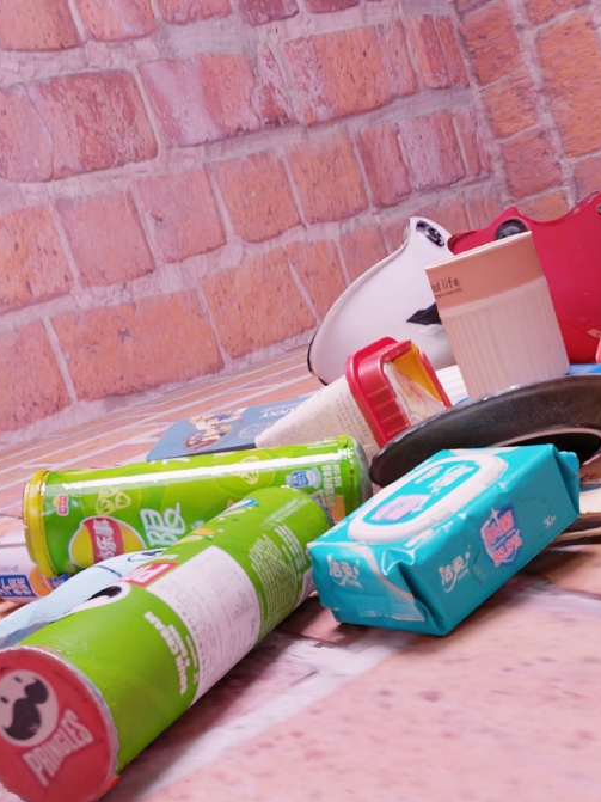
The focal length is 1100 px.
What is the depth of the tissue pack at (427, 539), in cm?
56.0
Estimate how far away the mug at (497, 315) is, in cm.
82.2
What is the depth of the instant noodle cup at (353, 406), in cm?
82.8
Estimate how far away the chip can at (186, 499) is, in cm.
72.0
